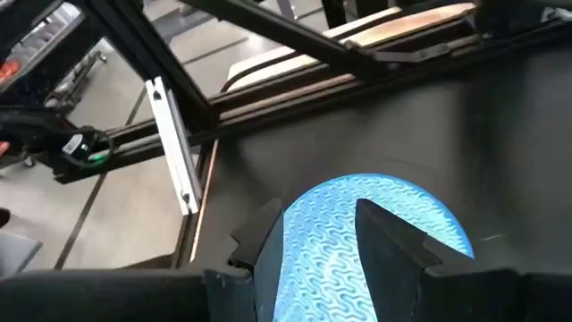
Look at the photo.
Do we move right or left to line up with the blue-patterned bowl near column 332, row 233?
right
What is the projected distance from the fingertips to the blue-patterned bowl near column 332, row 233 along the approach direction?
94 millimetres
